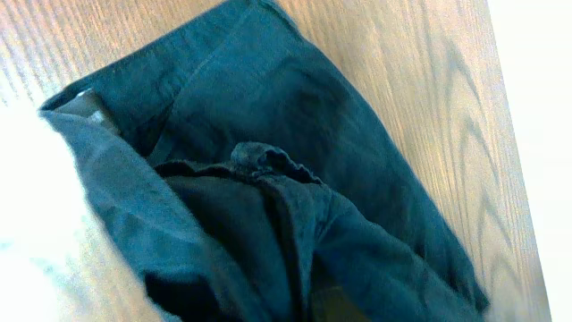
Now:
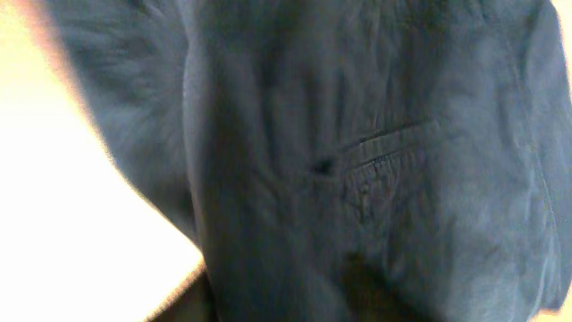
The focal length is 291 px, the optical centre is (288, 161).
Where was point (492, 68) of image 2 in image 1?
out of view
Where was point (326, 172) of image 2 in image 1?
out of view
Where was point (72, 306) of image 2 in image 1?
out of view
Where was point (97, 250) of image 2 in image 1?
out of view
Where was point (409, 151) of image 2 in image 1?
out of view
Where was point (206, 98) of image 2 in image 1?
out of view
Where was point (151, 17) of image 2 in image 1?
out of view
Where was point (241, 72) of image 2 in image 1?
out of view
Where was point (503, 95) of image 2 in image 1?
out of view
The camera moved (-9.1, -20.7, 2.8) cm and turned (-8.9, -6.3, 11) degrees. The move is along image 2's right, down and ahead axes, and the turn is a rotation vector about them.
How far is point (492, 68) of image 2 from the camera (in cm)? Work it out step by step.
Same point in image 1: out of view, so can't triangulate
Depth by eye ≈ 17.2 cm
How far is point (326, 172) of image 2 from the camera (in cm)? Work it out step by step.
Same point in image 1: out of view, so can't triangulate
Depth by eye ≈ 15.0 cm
